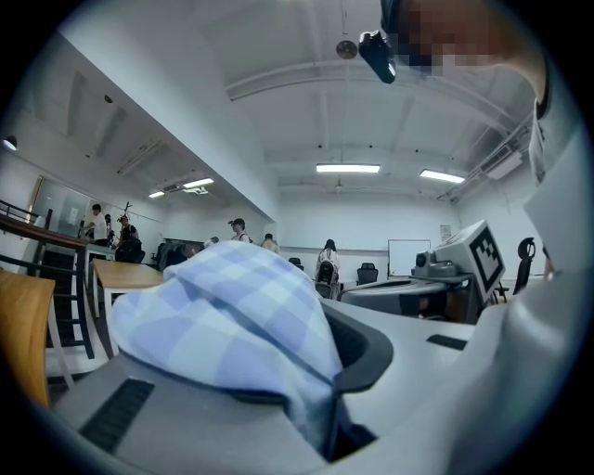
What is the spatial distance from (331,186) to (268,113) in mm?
2134

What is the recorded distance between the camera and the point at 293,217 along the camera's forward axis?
12.178 feet

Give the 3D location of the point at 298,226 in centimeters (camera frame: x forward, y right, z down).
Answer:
(364.0, 7.3, -21.3)

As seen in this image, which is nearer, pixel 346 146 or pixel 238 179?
pixel 238 179

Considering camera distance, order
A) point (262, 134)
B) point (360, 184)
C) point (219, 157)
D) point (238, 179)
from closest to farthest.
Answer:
point (219, 157) < point (238, 179) < point (262, 134) < point (360, 184)

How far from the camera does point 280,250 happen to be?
11.890 ft

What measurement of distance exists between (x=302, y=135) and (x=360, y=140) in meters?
1.111

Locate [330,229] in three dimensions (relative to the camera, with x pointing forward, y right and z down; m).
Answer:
(3.473, 0.891, -0.135)

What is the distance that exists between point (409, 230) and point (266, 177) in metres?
3.799

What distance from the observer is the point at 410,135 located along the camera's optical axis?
1.813m

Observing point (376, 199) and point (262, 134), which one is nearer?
point (262, 134)

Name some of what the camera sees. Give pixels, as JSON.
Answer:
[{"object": "fabric", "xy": [232, 315]}]

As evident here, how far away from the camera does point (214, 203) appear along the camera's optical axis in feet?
14.093

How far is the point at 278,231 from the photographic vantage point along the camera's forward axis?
12.174 feet

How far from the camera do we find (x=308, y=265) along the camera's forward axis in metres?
3.424

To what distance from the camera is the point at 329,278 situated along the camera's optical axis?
89.42 inches

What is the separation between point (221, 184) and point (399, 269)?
3929mm

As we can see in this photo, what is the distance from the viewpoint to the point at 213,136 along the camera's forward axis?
4.449 ft
